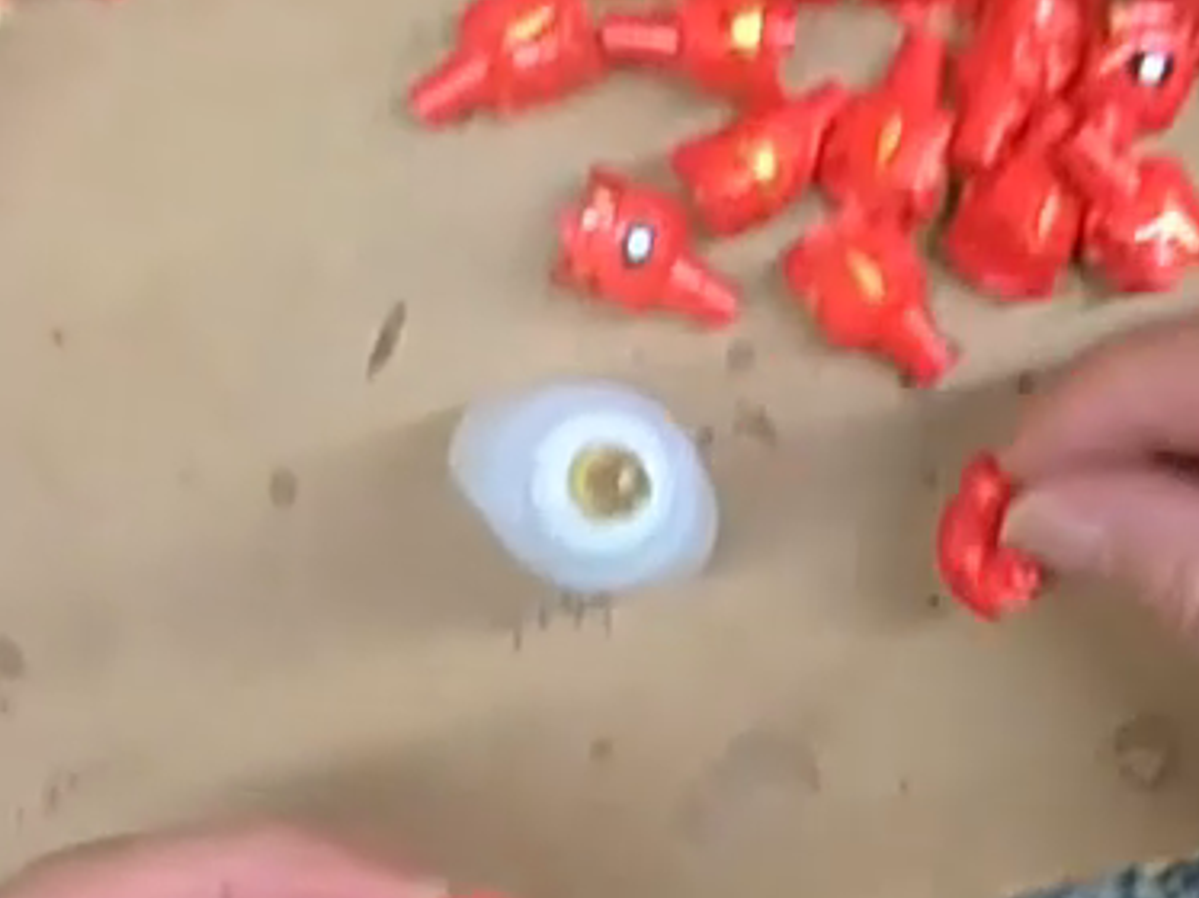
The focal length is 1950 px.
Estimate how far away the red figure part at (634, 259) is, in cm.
26.4
